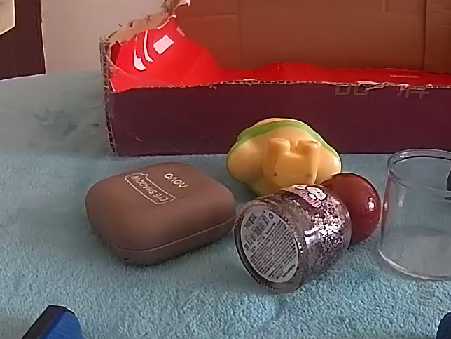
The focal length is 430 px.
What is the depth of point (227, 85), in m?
0.207
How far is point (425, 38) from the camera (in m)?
0.449
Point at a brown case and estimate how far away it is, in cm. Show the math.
Pixel: (160, 211)
Endpoints: (97, 232), (225, 186)
Size in pixels = √((225 - 97)² + (232 - 186)²) = 136 px
Actual size ≈ 4.9 cm
Depth = focal length × actual size / size in pixels = 430 × 4.9 / 136 = 15.5 cm
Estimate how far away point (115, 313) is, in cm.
11.9
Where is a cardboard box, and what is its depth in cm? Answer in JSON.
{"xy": [378, 24], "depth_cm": 44.6}
